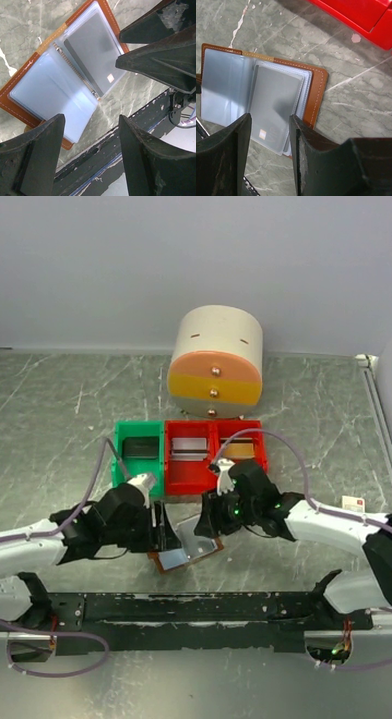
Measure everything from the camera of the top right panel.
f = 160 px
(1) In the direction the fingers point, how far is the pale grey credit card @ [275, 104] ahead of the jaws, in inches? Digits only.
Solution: 0.8
